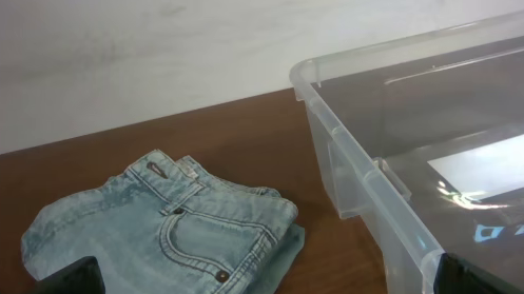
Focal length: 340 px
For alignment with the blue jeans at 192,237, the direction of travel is left.
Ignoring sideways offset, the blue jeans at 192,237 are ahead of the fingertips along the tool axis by seventeen centimetres.
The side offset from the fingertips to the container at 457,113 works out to twenty-one centimetres right.
